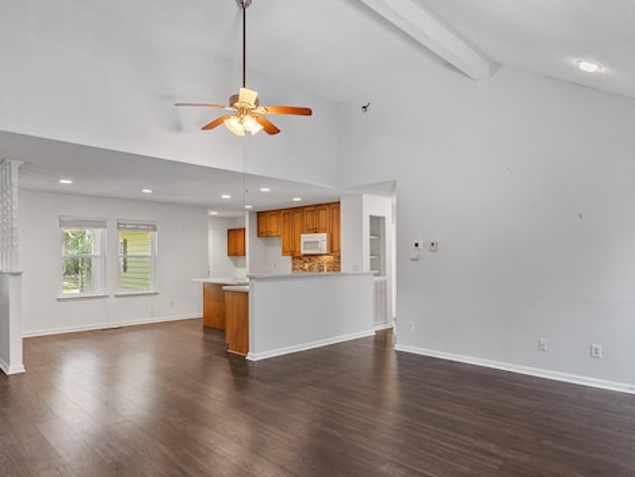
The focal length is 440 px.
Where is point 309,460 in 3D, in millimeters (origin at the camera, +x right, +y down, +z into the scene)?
(-53, 1401, 2772)

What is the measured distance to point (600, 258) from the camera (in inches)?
168

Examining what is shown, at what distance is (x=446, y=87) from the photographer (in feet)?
18.0

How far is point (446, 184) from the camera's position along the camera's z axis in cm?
547

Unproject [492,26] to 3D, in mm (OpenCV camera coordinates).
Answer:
(1377, -1673, 3486)

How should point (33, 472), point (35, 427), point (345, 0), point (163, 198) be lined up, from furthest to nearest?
point (163, 198)
point (345, 0)
point (35, 427)
point (33, 472)

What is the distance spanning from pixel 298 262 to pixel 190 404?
513cm

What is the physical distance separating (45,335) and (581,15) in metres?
7.88

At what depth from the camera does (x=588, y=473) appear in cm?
262

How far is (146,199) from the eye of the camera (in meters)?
8.07

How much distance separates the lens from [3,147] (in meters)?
4.16

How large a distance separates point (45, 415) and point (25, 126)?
2.41 meters

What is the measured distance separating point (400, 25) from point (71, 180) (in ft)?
15.7

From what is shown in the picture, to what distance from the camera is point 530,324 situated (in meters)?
4.74

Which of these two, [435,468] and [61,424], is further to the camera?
[61,424]

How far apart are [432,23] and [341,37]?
1106 millimetres

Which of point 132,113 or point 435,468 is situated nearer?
point 435,468

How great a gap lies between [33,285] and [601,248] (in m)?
7.77

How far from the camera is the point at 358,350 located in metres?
5.86

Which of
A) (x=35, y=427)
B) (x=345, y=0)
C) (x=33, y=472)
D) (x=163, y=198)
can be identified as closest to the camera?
(x=33, y=472)

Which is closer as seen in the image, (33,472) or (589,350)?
(33,472)

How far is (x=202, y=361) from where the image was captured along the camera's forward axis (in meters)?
5.31

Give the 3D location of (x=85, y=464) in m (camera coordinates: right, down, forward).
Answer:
(-1.43, 1.40, 2.70)
